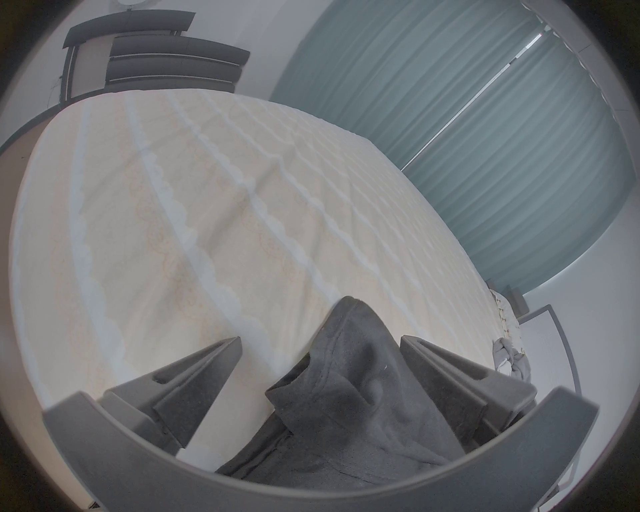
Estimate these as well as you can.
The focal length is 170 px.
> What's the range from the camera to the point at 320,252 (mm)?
~178 mm
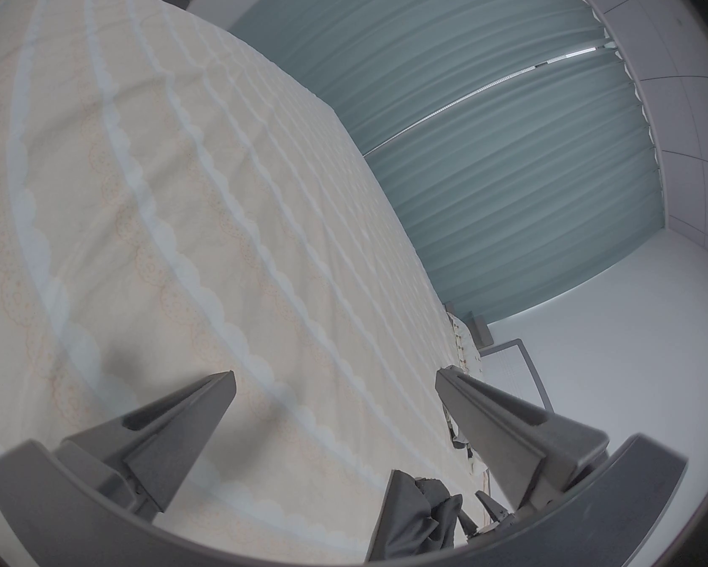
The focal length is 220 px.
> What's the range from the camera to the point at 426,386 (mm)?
~464 mm
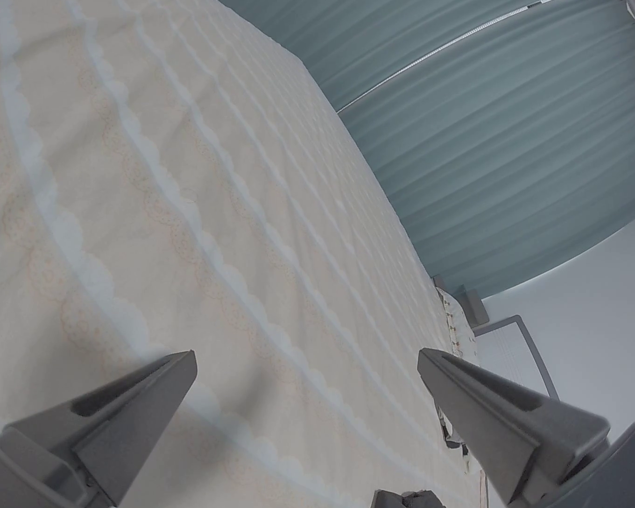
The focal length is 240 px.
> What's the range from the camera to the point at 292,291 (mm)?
~222 mm
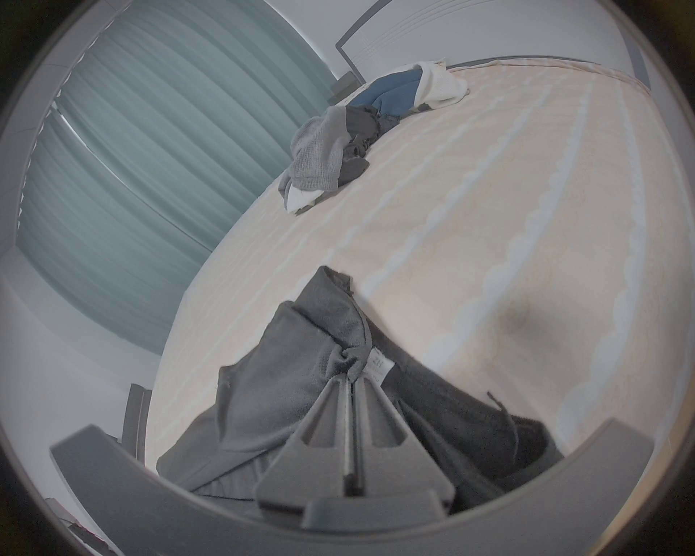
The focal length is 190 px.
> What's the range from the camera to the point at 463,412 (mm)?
~68 mm
